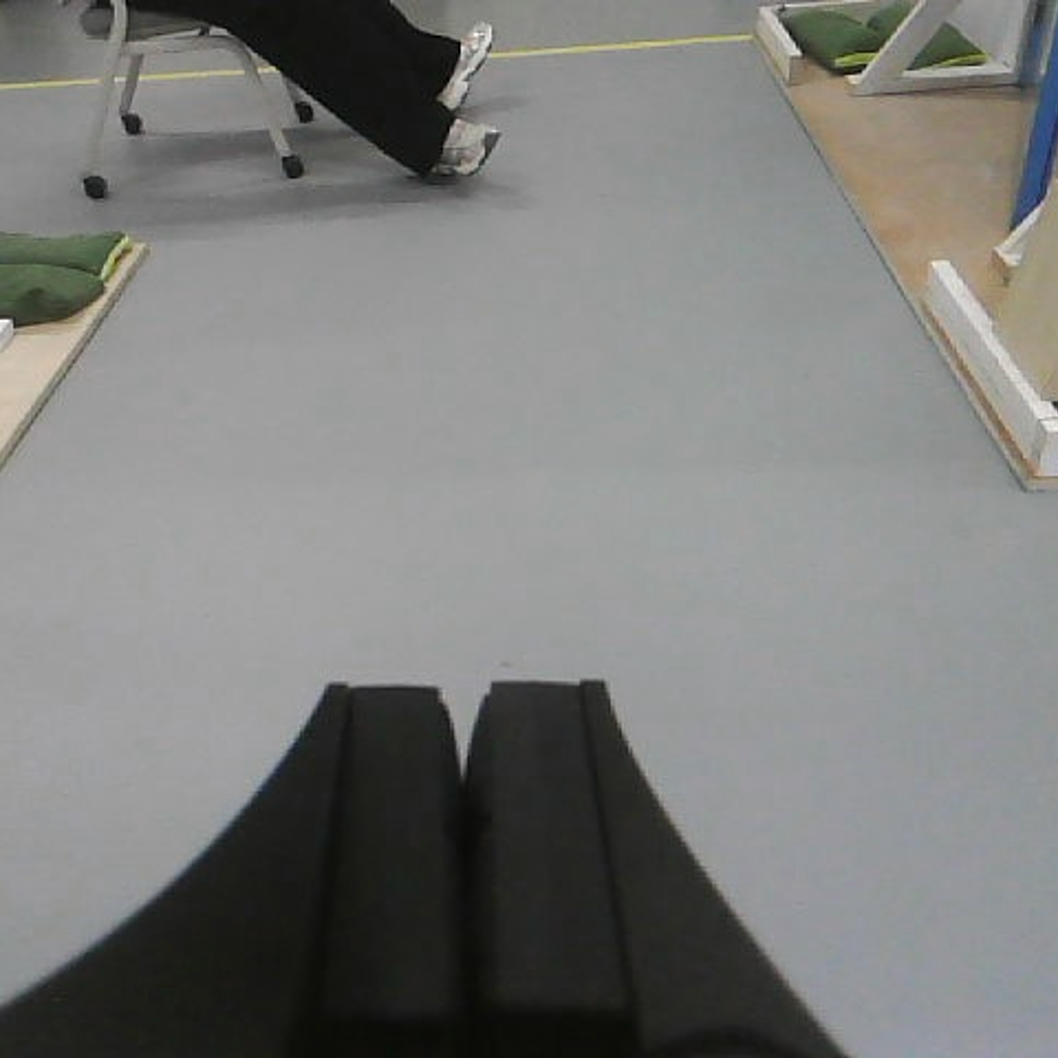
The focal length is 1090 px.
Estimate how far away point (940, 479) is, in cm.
154.4
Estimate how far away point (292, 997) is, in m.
0.08
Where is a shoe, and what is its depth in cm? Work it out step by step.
Pixel: (470, 142)
Edges: (455, 174), (478, 124)
Span in the image = √((478 - 455)² + (174 - 124)²) = 55 px
Real span ≈ 12.5 cm
Distance from the camera = focal length · real span / span in the image = 1090 · 12.5 / 55 = 247.7 cm
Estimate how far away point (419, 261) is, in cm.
228.2
